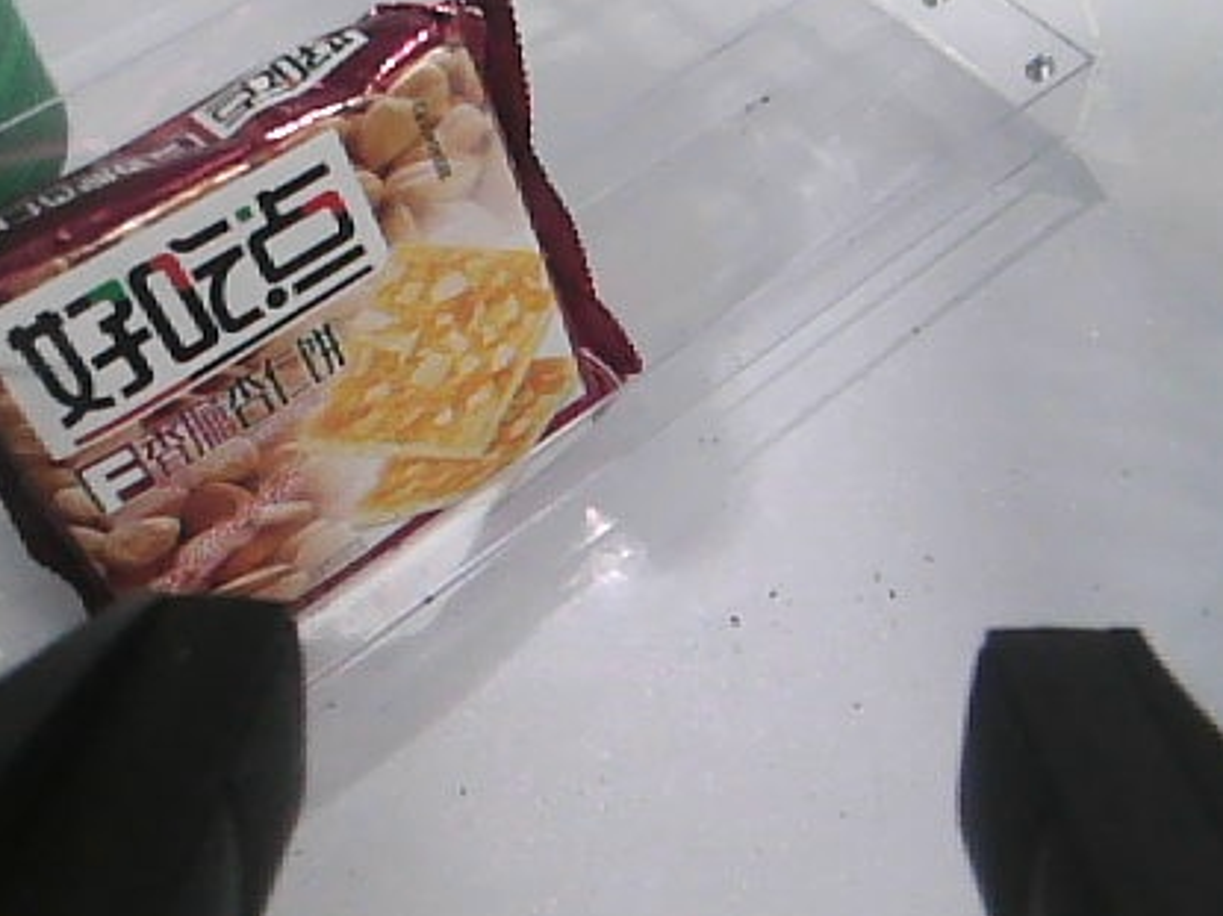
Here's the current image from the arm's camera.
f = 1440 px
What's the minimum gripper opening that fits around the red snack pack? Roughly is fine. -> 14 cm
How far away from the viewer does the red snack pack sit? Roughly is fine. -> 31 cm
